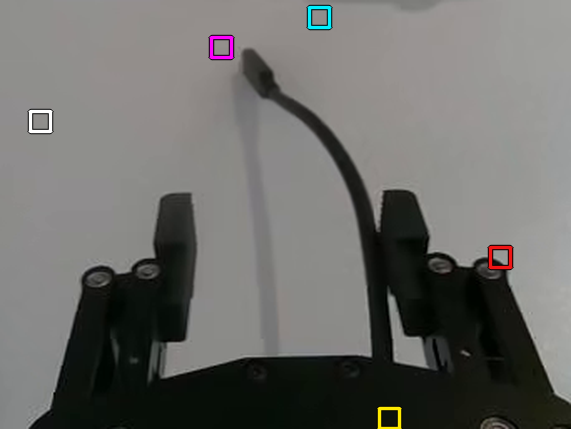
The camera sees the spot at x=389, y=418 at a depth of 109 mm.
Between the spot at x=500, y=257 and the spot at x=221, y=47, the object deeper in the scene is the spot at x=221, y=47.
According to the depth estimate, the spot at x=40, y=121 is 261 mm from the camera.
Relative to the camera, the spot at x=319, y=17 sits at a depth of 265 mm.
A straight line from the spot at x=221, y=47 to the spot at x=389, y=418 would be 191 mm long.
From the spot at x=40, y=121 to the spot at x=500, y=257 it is 182 mm.
